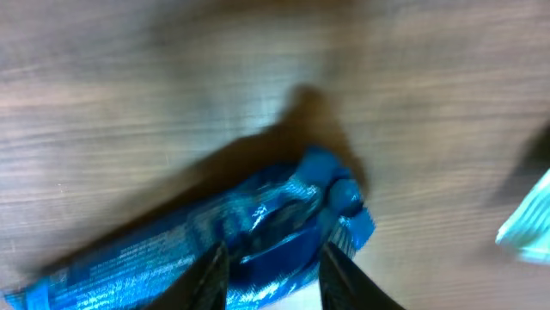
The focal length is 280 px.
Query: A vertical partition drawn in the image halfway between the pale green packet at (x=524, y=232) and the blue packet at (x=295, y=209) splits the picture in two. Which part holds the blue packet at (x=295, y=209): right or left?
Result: left
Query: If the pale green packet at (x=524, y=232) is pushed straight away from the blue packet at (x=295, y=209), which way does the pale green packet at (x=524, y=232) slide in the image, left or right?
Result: right
